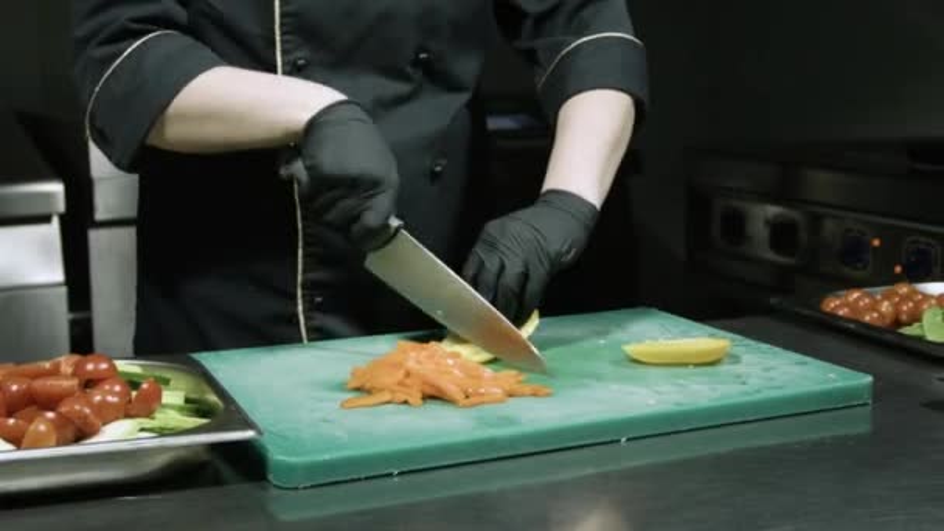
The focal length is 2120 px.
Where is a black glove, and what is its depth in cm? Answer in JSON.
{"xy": [347, 173], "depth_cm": 181.6}
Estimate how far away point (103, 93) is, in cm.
193.4
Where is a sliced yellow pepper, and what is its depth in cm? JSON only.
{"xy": [679, 351], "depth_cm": 183.9}
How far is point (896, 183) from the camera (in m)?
2.597
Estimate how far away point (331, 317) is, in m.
2.057
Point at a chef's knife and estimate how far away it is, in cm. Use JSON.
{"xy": [449, 298], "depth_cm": 184.1}
